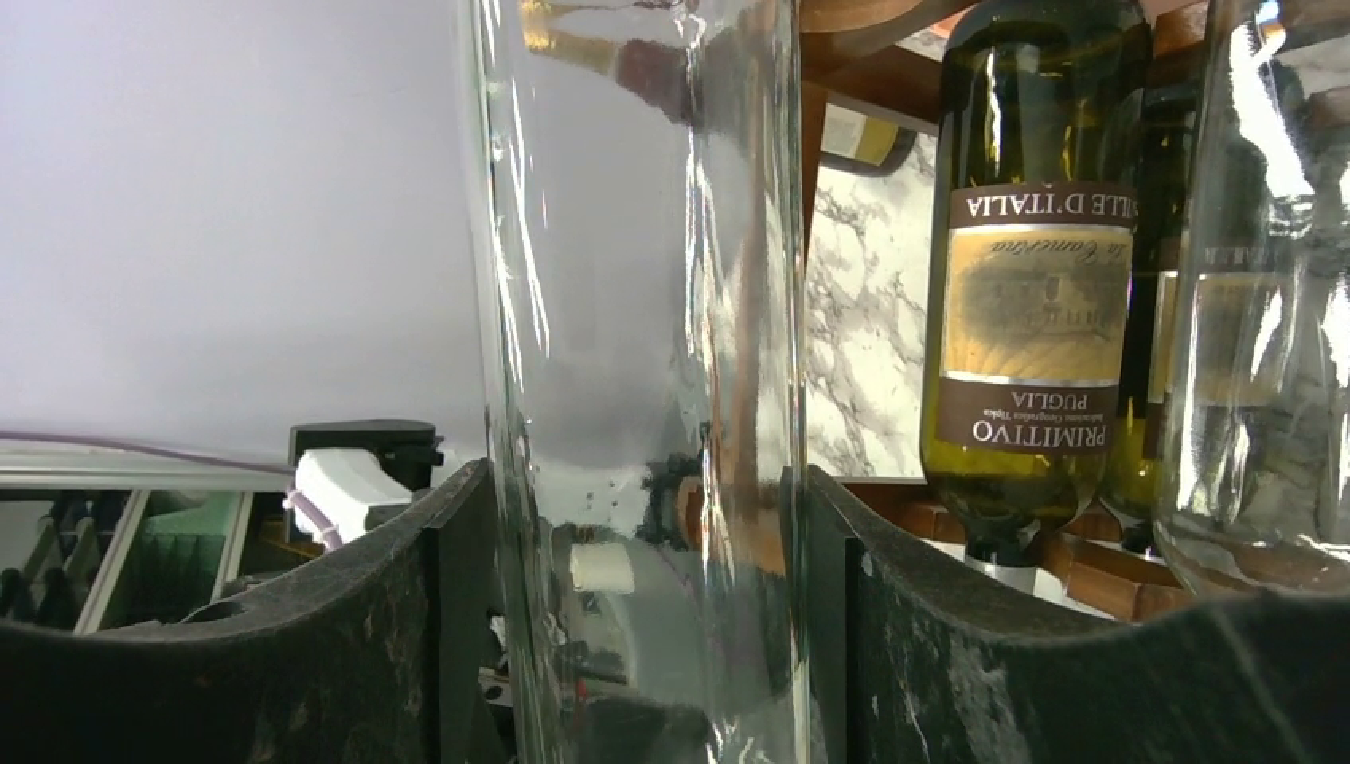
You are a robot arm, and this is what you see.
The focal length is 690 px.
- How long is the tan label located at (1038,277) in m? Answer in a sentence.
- It measures roughly 0.097 m.
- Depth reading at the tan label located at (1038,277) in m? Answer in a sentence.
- I'd estimate 0.250 m.
